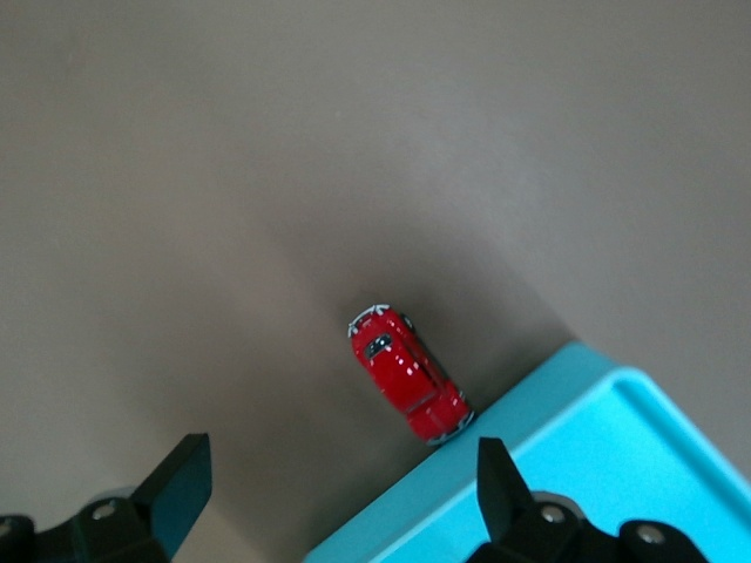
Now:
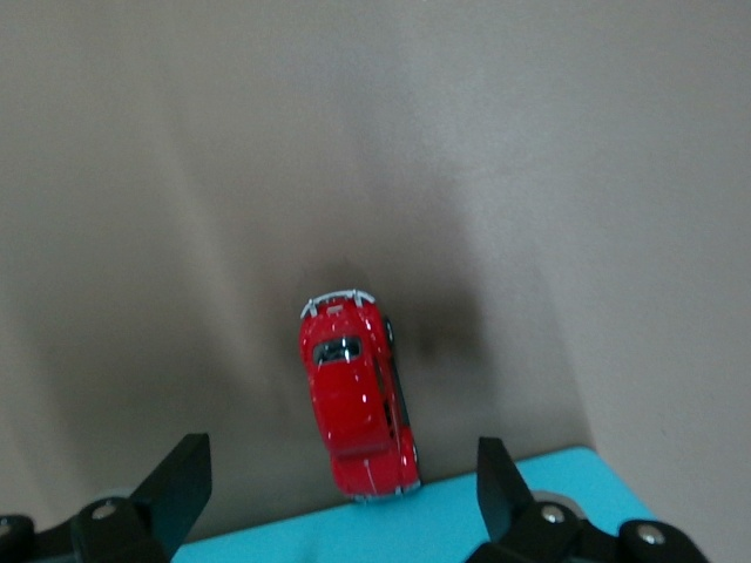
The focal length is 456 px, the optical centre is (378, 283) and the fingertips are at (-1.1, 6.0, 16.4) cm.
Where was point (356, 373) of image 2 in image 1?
[398, 356]
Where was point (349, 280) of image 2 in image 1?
[368, 301]
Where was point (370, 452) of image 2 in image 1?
[427, 402]
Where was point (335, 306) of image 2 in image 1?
[366, 321]
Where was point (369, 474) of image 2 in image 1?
[433, 418]
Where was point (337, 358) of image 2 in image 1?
[380, 351]
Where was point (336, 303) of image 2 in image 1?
[366, 318]
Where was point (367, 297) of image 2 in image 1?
[384, 306]
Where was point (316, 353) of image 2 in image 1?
[366, 355]
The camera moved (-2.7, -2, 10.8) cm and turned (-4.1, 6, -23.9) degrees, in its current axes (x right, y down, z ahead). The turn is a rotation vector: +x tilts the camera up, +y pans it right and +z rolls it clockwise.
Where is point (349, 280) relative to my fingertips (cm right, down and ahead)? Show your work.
Match in image 1: (368, 301)
Lens distortion: small
With the camera's turn undone = (368, 301) rotated by (4.1, -6, 23.9) degrees = (322, 254)
Parallax in x = 322 - 349 = -27 px
Pixels from centre = 322 - 378 = -56 px
Depth = (focal length · move right - pixels from centre · move ahead) / parallax = (456 · (-2.7) - (-56) · 10.8) / (-27) = (-1231.2 - (-604.8)) / (-27) = -626.4 / (-27) = 23.2 cm
Right of the camera = (x - centre x) · depth / focal length = (349 - 378) · 23.2 / 456 = -1.5 cm
Down from the camera = (y - centre y) · depth / focal length = (280 - 283) · 23.2 / 456 = -0.2 cm
Offset = (right, down, depth) - fingertips = (-1.5, -0.2, 23.2) - (-1.1, 6.0, 16.4) = (-0.4, -6.2, 6.8) cm
If I closed now, would that point be between the fingertips? no
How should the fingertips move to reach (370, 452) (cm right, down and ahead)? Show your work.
Match in image 1: (427, 402)
Lens distortion: small
With the camera's turn undone = (427, 402) rotated by (4.1, -6, 23.9) degrees = (335, 368)
Parallax in y = 368 - 452 = -84 px
Pixels from centre = 368 - 283 = 85 px
Depth = (focal length · move down - pixels from centre · move ahead) / parallax = (456 · (-2) - 85 · 10.8) / (-84) = (-912 - 918) / (-84) = -1830 / (-84) = 21.8 cm
Right of the camera = (x - centre x) · depth / focal length = (370 - 378) · 21.8 / 456 = -0.4 cm
Down from the camera = (y - centre y) · depth / focal length = (452 - 283) · 21.8 / 456 = 8.1 cm
Offset = (right, down, depth) - fingertips = (-0.4, 8.1, 21.8) - (-1.1, 6.0, 16.4) = (0.7, 2.1, 5.4) cm
If I closed now, would that point be between the fingertips? no
